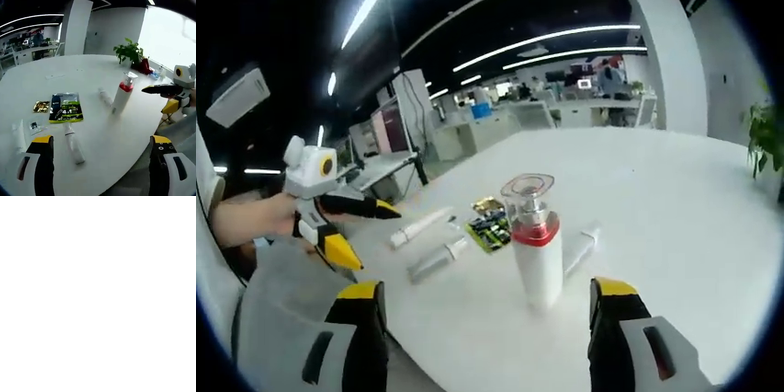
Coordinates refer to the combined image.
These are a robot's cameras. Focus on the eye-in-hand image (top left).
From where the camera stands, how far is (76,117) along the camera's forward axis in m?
0.281

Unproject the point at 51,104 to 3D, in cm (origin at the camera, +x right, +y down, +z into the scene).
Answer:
(-17.8, 2.6, 30.1)

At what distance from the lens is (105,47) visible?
106.24 inches

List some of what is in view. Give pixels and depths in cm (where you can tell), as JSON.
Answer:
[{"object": "small sachet", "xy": [34, 125], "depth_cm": 21.6}, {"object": "small gold packet", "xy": [41, 107], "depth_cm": 28.3}, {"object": "green potted plant", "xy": [129, 51], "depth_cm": 79.9}, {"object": "clear cap", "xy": [130, 75]}, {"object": "white round worktop", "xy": [30, 81], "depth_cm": 40.3}, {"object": "small white tube", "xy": [105, 97], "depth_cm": 35.7}]

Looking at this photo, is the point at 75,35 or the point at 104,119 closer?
the point at 104,119

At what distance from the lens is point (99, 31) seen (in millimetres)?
2563

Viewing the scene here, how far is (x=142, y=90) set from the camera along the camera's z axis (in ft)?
0.881

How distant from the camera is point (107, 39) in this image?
8.179ft

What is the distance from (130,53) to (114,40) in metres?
2.115

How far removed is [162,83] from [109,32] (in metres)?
2.603

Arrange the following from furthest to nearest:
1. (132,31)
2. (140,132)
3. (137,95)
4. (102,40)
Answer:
(102,40)
(132,31)
(137,95)
(140,132)

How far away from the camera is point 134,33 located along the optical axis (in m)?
1.815

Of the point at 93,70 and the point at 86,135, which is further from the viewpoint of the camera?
the point at 93,70

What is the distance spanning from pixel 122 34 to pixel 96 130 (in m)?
2.877

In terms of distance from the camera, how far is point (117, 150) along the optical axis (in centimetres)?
20.9

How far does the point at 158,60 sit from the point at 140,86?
1.932 metres

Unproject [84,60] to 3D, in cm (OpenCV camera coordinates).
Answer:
(-14.1, -38.5, 83.9)

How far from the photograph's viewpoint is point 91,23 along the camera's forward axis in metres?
2.619
